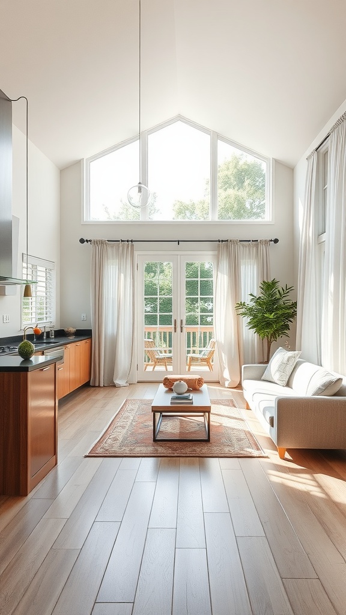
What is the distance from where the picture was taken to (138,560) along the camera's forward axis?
7.55 ft

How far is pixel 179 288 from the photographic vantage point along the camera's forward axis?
25.6ft

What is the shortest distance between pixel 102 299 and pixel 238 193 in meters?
2.99

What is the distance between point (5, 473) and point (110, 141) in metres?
6.03

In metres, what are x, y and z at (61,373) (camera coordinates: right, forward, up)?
(-1.47, 5.97, -0.88)

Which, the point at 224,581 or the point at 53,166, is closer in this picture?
the point at 224,581

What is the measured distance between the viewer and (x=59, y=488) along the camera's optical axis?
10.7ft

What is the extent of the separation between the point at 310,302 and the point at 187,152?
365 centimetres

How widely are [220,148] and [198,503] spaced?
6.41 meters

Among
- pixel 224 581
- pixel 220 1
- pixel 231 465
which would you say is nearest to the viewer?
pixel 224 581

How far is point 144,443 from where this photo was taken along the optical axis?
14.2 feet

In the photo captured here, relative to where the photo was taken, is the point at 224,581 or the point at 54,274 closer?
the point at 224,581

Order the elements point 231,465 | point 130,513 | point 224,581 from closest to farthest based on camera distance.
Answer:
point 224,581 < point 130,513 < point 231,465

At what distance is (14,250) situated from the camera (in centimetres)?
570

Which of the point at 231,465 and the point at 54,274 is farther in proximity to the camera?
the point at 54,274

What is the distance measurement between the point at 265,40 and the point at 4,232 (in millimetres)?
3406

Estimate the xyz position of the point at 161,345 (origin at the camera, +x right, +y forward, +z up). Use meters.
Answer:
(-0.19, 7.81, -0.65)

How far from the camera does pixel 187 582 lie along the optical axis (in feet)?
6.93

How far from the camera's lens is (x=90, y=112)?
6418mm

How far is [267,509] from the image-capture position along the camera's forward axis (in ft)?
9.62

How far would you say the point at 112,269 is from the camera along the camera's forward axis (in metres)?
7.68

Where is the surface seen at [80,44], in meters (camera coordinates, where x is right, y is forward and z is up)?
(-1.01, 4.96, 2.89)

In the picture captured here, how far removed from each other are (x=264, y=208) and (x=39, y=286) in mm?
3990
